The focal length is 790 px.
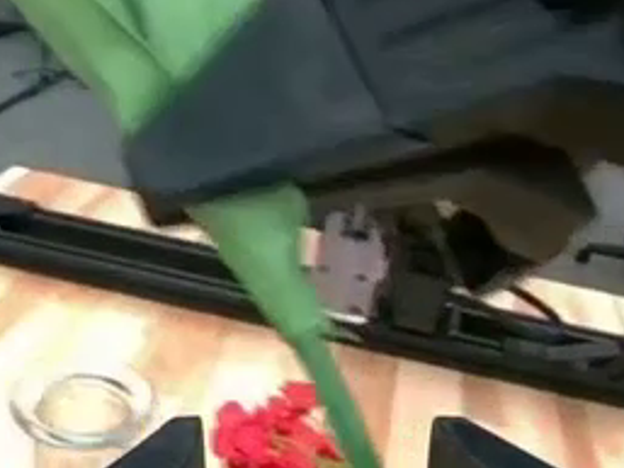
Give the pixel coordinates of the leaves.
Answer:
[239, 204]

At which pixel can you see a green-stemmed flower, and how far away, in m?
(297, 292), 0.116 m

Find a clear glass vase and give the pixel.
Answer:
(78,401)

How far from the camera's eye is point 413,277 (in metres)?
0.56

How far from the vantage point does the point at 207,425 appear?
0.46 meters

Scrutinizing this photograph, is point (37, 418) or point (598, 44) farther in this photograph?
point (37, 418)

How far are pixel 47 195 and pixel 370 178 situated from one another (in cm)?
65.5

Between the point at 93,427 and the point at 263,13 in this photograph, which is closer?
the point at 263,13

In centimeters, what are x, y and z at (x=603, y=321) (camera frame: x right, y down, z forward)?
(23.8, 7.3, 66.3)

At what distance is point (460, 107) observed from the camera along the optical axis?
109 millimetres

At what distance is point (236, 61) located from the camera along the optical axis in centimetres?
11.4

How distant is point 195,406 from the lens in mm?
477

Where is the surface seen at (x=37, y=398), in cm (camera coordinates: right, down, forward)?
(-9.3, 5.6, 25.7)

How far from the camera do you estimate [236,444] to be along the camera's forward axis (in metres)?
0.39

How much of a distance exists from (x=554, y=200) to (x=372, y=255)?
519 mm

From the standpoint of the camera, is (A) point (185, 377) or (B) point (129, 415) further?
(A) point (185, 377)

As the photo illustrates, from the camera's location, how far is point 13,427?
0.43 meters

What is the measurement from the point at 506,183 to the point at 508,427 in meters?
0.41

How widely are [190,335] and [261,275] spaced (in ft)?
1.47

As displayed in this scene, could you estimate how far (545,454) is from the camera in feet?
1.62
